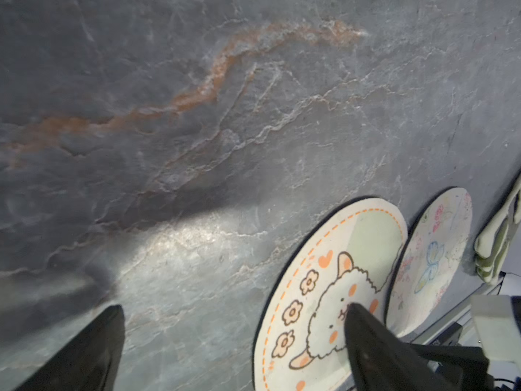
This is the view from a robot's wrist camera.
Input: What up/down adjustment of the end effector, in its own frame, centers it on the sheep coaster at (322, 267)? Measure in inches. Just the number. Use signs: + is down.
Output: 1.6
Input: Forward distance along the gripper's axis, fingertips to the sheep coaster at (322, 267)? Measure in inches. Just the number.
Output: 2.6
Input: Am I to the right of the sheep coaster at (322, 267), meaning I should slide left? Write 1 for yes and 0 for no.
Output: 0
